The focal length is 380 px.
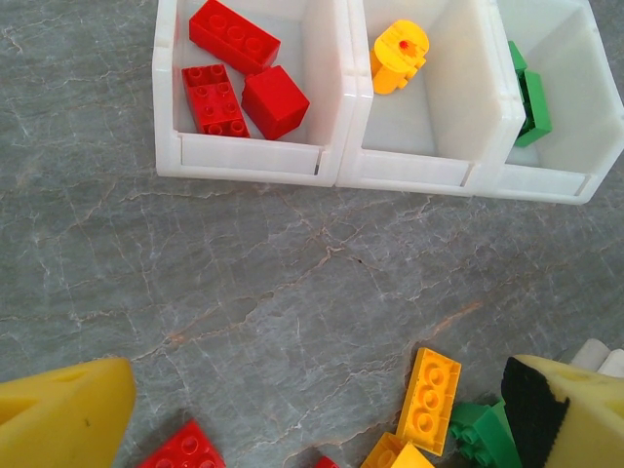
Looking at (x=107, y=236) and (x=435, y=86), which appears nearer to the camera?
(x=107, y=236)

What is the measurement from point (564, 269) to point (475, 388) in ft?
0.493

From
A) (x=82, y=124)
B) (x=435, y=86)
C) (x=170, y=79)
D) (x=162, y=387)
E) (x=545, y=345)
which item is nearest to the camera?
(x=170, y=79)

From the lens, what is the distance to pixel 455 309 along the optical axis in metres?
0.306

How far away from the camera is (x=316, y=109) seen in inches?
11.05

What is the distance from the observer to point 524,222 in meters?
0.353

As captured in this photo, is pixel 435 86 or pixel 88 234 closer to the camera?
pixel 88 234

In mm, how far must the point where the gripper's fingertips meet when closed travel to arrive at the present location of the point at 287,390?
174

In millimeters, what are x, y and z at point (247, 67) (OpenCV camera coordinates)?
(-47, -131, 300)

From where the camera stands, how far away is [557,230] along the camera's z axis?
0.362 metres

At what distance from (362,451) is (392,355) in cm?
6.7

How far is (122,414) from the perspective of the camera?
0.094 m

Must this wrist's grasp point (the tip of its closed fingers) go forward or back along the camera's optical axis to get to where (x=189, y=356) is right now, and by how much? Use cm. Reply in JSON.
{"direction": "forward", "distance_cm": 14.9}

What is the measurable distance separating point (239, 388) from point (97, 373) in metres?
0.175

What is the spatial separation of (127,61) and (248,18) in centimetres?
10.8

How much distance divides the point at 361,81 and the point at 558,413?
0.215 metres

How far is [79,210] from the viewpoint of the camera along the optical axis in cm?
24.9

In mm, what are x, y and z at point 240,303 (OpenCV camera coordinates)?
(-45, 47, 261)

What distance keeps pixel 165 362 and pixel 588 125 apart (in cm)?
38.6

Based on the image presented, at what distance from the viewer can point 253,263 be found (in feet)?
0.889

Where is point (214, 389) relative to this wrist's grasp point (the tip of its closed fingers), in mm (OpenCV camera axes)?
(-60, 63, 147)

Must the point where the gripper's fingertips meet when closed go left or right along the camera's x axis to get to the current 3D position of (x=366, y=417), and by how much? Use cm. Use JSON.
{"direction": "right", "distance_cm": 3.9}

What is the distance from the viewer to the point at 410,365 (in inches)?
11.10

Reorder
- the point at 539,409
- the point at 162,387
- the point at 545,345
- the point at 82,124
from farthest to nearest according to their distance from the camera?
the point at 545,345, the point at 82,124, the point at 162,387, the point at 539,409

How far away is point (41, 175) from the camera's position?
9.78 inches

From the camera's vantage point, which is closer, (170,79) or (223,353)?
(170,79)

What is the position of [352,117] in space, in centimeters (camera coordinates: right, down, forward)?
(2.9, -7.5, 24.4)
